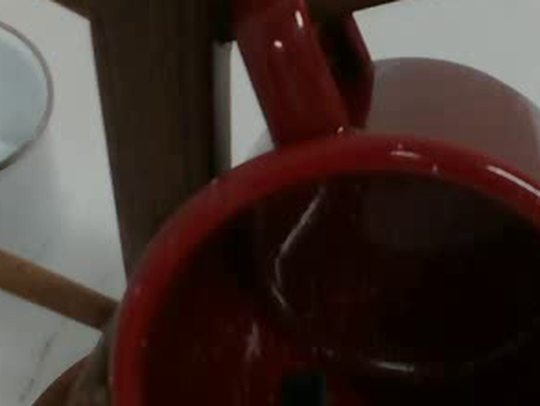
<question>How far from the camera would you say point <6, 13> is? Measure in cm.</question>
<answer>55.9 centimetres</answer>
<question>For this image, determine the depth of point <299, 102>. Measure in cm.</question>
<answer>19.1 centimetres</answer>
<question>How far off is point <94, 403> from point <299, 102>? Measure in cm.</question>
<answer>6.6 centimetres</answer>
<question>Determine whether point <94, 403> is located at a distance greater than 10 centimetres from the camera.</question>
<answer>Yep</answer>
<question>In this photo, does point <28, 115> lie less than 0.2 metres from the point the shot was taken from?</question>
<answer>Nope</answer>
